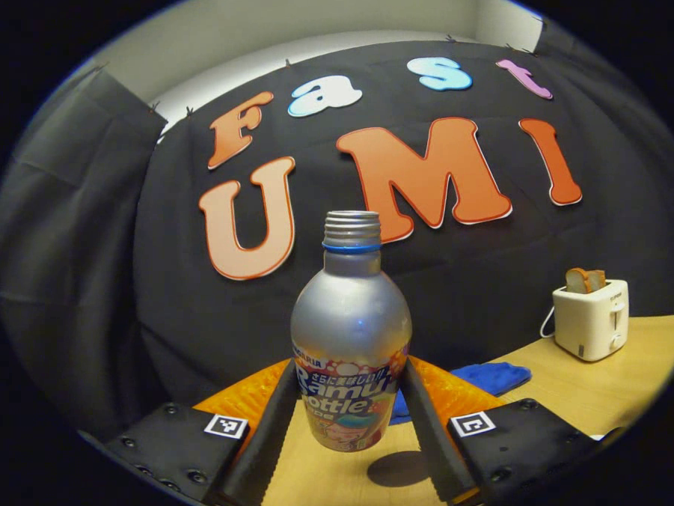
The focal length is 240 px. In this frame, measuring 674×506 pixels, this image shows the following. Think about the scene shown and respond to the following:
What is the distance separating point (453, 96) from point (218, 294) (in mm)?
867

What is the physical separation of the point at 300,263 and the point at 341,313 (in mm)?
401

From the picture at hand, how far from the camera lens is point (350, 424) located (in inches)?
3.81

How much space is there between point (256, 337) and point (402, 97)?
2.575ft

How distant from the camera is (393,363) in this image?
91 mm

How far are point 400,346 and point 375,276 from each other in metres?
0.036

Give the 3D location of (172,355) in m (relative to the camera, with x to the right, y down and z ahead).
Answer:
(-0.474, 0.327, 0.505)

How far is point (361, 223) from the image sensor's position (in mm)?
89

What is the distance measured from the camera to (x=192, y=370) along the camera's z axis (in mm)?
501

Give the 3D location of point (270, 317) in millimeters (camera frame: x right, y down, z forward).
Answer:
(-143, 156, 480)

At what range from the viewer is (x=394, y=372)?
0.311 feet

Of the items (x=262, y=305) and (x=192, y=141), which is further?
(x=192, y=141)

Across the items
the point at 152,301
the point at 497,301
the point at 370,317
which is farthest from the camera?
the point at 152,301

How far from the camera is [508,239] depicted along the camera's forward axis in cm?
45.1

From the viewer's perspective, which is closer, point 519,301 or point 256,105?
point 519,301

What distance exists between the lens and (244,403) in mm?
74

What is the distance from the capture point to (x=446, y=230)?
450 mm

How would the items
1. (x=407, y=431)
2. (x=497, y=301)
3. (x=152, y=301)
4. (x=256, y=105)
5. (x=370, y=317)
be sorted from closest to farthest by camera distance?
(x=370, y=317) → (x=407, y=431) → (x=497, y=301) → (x=152, y=301) → (x=256, y=105)

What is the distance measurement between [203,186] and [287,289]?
1.469ft

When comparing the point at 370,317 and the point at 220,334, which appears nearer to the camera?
the point at 370,317

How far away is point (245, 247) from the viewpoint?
51.7 centimetres

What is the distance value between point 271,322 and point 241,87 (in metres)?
1.045

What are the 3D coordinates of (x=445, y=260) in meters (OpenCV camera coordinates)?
(0.219, 0.018, 0.449)
